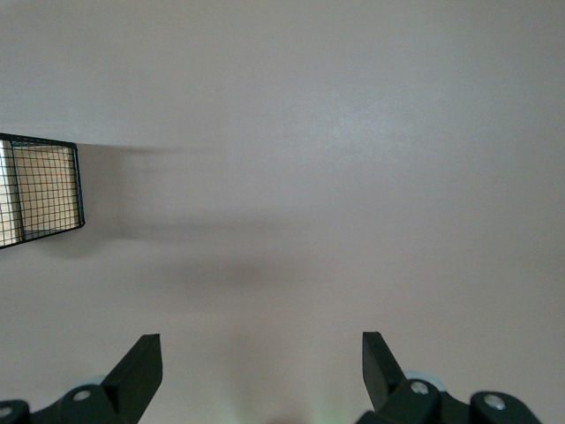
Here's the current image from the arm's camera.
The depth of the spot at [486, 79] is 588 mm.
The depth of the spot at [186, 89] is 610 mm.
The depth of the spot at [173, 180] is 633 mm.
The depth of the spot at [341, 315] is 656 mm.
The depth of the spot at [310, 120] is 610 mm.
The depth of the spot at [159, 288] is 663 mm.
